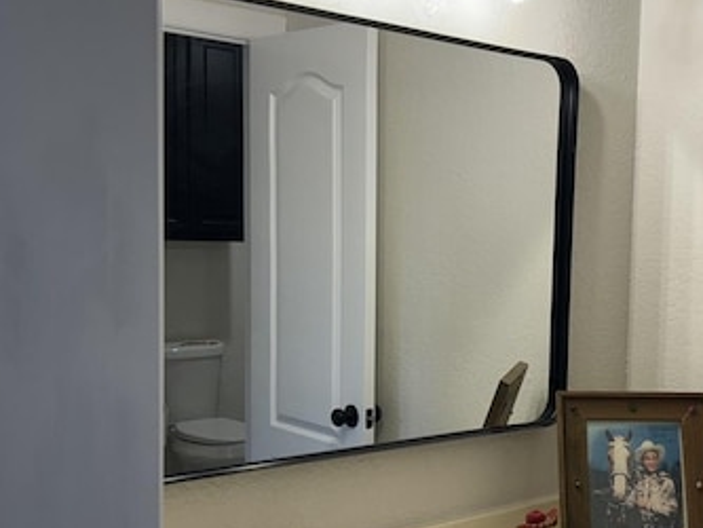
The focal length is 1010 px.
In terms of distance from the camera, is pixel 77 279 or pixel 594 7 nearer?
pixel 77 279

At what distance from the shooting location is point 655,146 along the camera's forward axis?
200 centimetres

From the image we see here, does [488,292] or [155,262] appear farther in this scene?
[488,292]

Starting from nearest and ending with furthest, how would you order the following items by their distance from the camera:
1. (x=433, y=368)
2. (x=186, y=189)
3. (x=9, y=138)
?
(x=9, y=138)
(x=186, y=189)
(x=433, y=368)

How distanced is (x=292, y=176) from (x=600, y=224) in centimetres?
71

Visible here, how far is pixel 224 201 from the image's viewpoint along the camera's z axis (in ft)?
5.11

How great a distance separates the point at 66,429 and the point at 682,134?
155 cm

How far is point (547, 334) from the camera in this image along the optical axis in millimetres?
1942

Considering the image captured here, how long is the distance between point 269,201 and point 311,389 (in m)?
0.31

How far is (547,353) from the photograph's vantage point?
194 centimetres

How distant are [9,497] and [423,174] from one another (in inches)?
47.1

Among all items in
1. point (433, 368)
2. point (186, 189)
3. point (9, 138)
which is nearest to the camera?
point (9, 138)

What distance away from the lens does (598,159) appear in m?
1.99

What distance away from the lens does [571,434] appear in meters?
1.79

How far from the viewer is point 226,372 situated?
1553 millimetres

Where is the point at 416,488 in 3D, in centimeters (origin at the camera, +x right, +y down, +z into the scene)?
(12, 40, 178)

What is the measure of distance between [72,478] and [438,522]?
4.01 feet

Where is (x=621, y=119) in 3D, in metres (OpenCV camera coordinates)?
(0.55, -0.30, 2.02)

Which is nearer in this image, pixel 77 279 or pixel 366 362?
pixel 77 279

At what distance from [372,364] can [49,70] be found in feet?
3.68

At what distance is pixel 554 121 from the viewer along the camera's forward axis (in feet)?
6.30

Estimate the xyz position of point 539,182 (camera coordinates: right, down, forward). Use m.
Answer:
(0.36, -0.16, 1.91)

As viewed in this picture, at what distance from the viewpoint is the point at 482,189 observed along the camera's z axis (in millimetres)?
1846
